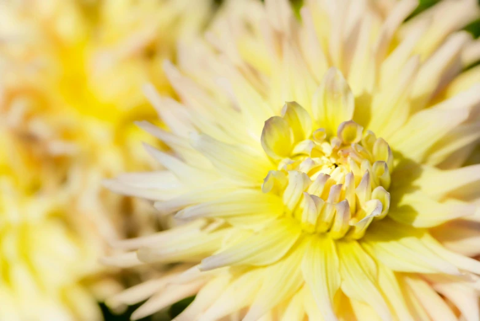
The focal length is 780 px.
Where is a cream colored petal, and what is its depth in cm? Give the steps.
Location: (237, 208)
Endpoints: (176, 214), (283, 204)
Apparent span = sqrt((283 - 176)**2 + (214 - 204)**2) = 107 px
Physical span ~ 3.0 cm
Depth = focal length * physical span / apparent span = 780 * 3.0 / 107 = 21.9 cm
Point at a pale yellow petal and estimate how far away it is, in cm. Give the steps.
Location: (256, 247)
Endpoints: (200, 268), (299, 231)
Apparent span = sqrt((299 - 200)**2 + (268 - 231)**2) = 106 px
Physical span ~ 2.9 cm
Depth = focal length * physical span / apparent span = 780 * 2.9 / 106 = 21.3 cm
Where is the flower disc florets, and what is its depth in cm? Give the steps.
Location: (328, 173)
Endpoints: (265, 123), (384, 216)
Apparent span = sqrt((384 - 265)**2 + (216 - 123)**2) = 151 px
Physical span ~ 4.2 cm
Depth = focal length * physical span / apparent span = 780 * 4.2 / 151 = 21.7 cm
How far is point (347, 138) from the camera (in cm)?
22.0
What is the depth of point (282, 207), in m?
0.221
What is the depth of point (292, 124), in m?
0.221
